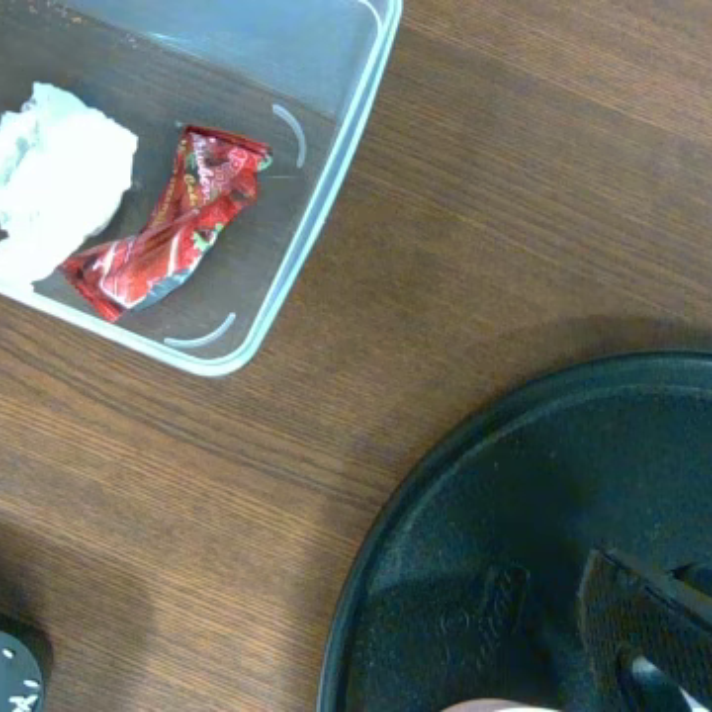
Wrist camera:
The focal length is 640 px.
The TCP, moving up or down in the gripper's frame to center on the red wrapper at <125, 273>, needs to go 2.4 cm down.
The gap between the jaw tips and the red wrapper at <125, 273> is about 22.5 cm.
